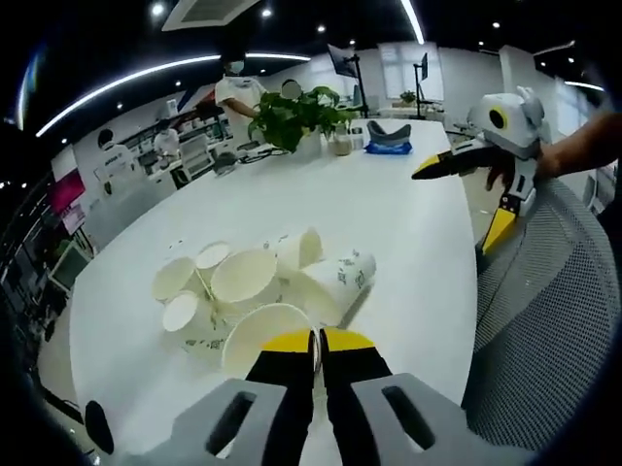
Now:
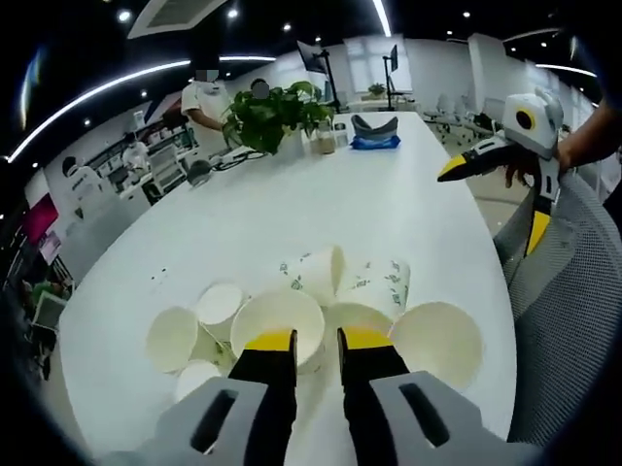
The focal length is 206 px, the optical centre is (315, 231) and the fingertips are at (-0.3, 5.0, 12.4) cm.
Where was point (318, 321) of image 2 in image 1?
[275, 287]
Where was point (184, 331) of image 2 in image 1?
[182, 273]
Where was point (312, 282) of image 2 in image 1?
[283, 256]
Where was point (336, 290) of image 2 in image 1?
[302, 268]
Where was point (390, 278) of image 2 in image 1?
[343, 261]
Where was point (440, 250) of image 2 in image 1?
[415, 251]
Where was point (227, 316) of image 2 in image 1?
[213, 264]
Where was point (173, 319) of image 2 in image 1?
[177, 266]
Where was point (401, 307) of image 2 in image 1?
[348, 285]
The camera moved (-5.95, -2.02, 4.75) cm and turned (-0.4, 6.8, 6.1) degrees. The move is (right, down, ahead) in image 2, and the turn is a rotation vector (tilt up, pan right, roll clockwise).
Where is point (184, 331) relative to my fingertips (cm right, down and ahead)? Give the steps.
In image 1: (182, 273)
Lens distortion: too large to triangulate
Depth by eye ≈ 13.8 cm
Right of the camera ≈ -11.5 cm
Down from the camera ≈ 8.8 cm
From the fingertips = (right, down, depth) - fingertips = (-11.5, 8.8, 13.8) - (-0.3, 5.0, 12.4) = (-11.2, 3.8, 1.4) cm
Between the fingers? no
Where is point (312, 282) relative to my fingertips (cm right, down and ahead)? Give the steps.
In image 1: (283, 256)
Lens distortion: small
Without the rotation = (283, 256) rotated by (0.4, -6.8, -6.1) degrees = (260, 260)
Parallax in x = 260 - 312 = -52 px
Pixels from centre = 260 - 315 = -55 px
Depth = (focal length * move right - pixels from centre * move ahead) / parallax = (206 * (-5.95) - (-55) * 4.75) / (-52) = (-1225.7 - (-261.25)) / (-52) = -964.45 / (-52) = 18.5 cm
Right of the camera = (x - centre x) * depth / focal length = (312 - 315) * 18.5 / 206 = -0.3 cm
Down from the camera = (y - centre y) * depth / focal length = (282 - 231) * 18.5 / 206 = 4.6 cm
From the fingertips = (right, down, depth) - fingertips = (-0.3, 4.6, 18.5) - (-0.3, 5.0, 12.4) = (0.0, -0.4, 6.1) cm
Between the fingers? no
